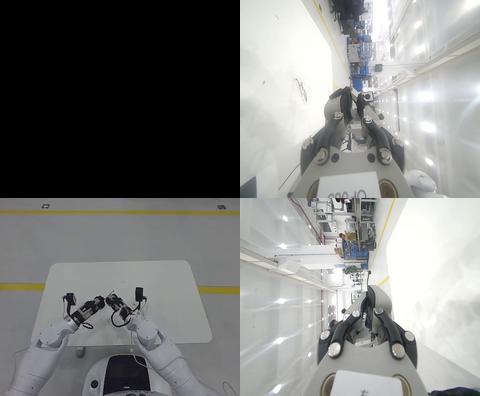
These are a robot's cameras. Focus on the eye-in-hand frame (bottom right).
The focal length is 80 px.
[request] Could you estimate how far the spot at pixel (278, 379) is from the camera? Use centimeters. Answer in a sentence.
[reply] From the lens, the spot at pixel (278, 379) is about 349.8 cm away.
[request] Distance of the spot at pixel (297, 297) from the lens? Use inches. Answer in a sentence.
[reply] Relative to the camera, the spot at pixel (297, 297) sits at a depth of 205.5 in.
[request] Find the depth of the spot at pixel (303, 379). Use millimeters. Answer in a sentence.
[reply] The spot at pixel (303, 379) has a depth from the camera of 4521 mm.
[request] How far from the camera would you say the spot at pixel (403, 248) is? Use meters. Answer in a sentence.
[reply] The z-distance from the camera to the spot at pixel (403, 248) is 0.404 m.
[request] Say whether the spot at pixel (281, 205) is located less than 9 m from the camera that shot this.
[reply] Yes.
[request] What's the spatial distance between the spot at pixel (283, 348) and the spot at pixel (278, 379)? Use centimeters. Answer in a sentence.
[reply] A string stretched from the spot at pixel (283, 348) to the spot at pixel (278, 379) would measure 116.1 cm.
